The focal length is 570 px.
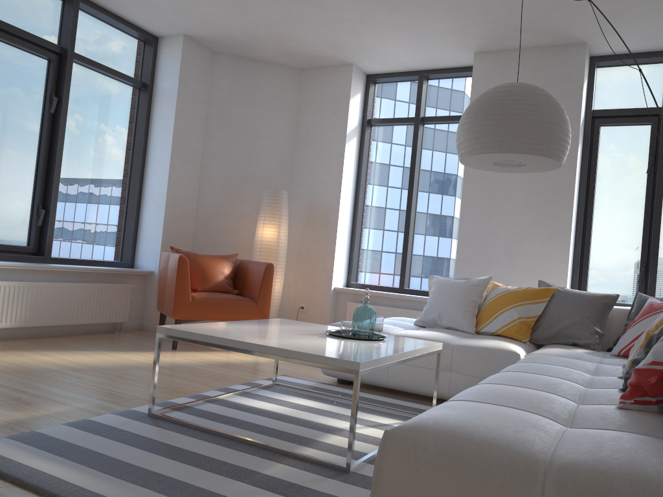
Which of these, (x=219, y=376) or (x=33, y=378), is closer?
(x=33, y=378)

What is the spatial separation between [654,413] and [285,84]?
5.36 m

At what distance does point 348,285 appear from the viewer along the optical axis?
20.9 ft

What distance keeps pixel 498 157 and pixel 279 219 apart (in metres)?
3.19

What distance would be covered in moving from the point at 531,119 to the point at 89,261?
13.8 feet

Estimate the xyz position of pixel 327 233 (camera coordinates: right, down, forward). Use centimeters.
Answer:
(-4, -16, 615)

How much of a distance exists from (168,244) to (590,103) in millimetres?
4282

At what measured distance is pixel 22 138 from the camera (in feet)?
15.9

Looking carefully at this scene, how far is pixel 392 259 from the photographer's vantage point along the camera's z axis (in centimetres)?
627

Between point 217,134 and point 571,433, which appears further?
point 217,134

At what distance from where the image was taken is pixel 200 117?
6078 mm

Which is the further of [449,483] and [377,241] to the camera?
[377,241]

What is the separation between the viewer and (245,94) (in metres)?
6.27

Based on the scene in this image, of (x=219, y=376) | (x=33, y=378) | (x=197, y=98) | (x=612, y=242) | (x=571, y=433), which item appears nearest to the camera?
(x=571, y=433)

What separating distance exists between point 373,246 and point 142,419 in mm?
4021

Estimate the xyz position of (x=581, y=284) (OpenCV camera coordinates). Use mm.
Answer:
(2329, 335, 5358)

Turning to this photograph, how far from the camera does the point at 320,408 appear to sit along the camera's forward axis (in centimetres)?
322

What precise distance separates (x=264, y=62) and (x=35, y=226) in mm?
2945

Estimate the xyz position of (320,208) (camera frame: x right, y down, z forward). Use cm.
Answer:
(-12, -43, 621)

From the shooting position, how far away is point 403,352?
8.78 feet

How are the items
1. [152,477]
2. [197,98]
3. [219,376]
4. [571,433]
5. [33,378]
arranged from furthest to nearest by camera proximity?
1. [197,98]
2. [219,376]
3. [33,378]
4. [152,477]
5. [571,433]

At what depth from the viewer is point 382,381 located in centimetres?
378

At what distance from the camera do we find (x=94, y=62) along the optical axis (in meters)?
5.36
